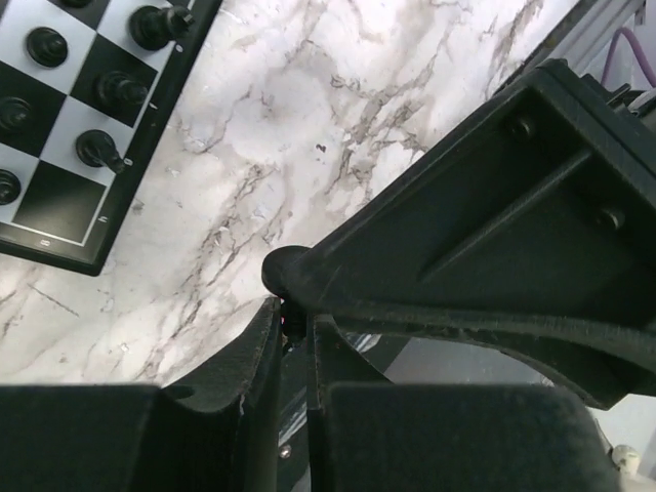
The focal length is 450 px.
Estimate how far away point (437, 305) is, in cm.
11.3
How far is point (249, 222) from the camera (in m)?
0.303
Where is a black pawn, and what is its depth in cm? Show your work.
Pixel: (46, 43)
Opposite edges: (34, 59), (59, 34)
Span in the image = √((59 − 34)² + (59 − 34)²) = 35 px
True span ≈ 1.5 cm
Depth = focal length × true span ÷ span in the image = 450 × 1.5 ÷ 35 = 19.3 cm
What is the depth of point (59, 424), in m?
0.032
